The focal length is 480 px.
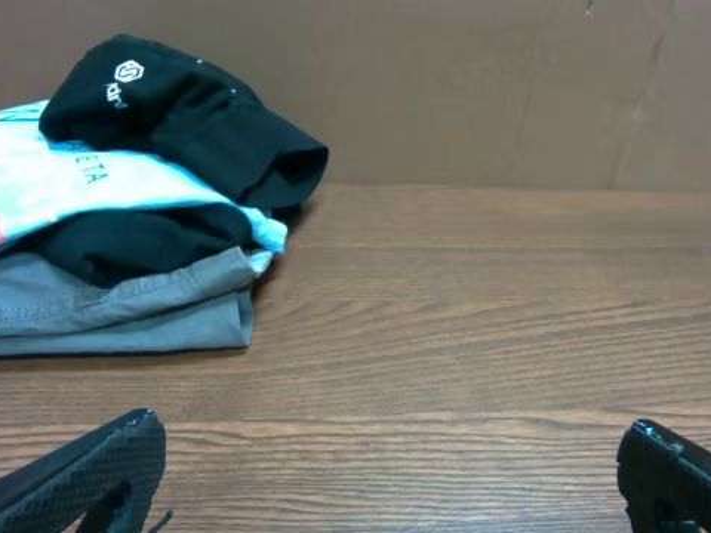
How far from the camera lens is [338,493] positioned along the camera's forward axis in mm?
262

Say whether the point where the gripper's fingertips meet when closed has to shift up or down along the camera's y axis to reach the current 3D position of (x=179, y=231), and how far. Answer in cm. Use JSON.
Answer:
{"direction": "up", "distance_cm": 5.8}

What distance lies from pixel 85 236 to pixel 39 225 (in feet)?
0.086

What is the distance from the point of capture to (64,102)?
0.380 meters

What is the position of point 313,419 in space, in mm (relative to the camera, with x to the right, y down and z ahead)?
(-26, 96, 303)

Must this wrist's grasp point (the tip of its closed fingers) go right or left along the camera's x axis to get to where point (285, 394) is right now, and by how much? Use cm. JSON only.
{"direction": "left", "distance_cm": 5.3}

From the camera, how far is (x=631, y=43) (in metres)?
0.523

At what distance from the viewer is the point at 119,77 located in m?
0.382

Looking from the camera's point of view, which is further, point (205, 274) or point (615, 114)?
point (615, 114)

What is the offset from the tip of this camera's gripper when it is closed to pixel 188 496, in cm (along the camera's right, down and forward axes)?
(-9.5, 8.8, 16.6)

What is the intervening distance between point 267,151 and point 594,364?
0.333m

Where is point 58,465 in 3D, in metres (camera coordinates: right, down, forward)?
(-0.042, 0.029, 0.072)

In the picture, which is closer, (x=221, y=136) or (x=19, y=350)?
(x=19, y=350)

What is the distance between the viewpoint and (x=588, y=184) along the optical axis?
61.8 cm

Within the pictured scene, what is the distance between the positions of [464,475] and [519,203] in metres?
0.387

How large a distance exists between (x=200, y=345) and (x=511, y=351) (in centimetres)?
22.5

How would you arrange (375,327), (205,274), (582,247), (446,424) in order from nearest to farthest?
(446,424), (205,274), (375,327), (582,247)

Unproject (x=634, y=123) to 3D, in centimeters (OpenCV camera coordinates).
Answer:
(35.0, -18.0, 57.3)

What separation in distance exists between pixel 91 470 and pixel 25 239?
305mm

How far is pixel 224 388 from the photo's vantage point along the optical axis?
325mm

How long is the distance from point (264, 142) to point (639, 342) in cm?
36.6

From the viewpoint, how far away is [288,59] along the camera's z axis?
0.532m

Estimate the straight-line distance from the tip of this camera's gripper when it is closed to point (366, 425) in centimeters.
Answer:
21.4

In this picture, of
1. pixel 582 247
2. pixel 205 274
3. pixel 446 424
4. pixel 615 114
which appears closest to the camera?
pixel 446 424

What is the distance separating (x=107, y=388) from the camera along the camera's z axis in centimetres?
32.3

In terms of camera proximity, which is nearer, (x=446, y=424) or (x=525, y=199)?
(x=446, y=424)

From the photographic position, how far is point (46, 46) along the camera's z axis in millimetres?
523
